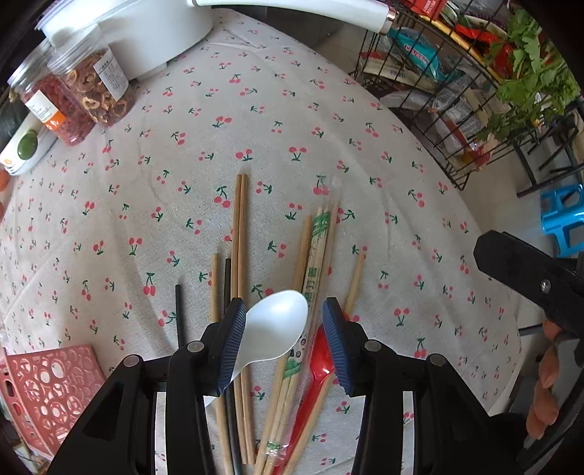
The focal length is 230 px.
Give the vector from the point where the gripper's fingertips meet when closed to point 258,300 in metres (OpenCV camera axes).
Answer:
(-0.018, 0.002, 0.019)

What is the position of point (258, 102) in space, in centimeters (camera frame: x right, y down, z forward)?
(-2.6, -13.7, 18.1)

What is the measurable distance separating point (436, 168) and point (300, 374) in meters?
0.223

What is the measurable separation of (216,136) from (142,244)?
109mm

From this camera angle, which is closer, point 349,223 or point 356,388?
point 356,388

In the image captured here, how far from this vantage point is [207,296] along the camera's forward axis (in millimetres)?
147

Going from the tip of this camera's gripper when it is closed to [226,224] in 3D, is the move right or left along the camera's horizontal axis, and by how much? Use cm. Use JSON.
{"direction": "left", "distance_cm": 4.2}

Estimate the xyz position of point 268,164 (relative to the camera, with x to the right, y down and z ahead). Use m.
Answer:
(-0.014, -0.065, 0.169)

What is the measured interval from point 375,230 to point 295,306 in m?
0.089

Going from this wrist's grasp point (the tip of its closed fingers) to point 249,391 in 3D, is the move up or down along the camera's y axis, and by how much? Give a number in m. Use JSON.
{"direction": "down", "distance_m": 0.068}

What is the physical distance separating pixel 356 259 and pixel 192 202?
0.131m

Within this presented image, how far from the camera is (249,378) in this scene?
0.137 meters

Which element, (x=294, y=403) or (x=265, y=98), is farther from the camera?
(x=265, y=98)

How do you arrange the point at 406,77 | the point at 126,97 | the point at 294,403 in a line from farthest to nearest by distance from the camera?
1. the point at 406,77
2. the point at 126,97
3. the point at 294,403

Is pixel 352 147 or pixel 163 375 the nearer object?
pixel 163 375

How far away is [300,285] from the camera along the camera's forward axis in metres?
0.152

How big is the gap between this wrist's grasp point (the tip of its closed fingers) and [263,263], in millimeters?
36

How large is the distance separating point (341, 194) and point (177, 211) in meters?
0.128

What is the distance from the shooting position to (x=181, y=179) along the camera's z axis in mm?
162

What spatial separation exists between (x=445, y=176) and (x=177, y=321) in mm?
278

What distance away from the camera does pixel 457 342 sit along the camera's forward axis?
144 millimetres

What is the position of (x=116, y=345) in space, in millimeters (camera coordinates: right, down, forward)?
(-138, 81, 131)

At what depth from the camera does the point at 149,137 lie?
0.166 m

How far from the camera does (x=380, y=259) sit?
16.0 cm

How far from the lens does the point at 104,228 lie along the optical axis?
5.81 inches

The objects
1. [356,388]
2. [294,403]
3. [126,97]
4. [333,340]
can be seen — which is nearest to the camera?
[356,388]

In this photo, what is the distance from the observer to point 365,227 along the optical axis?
0.164m
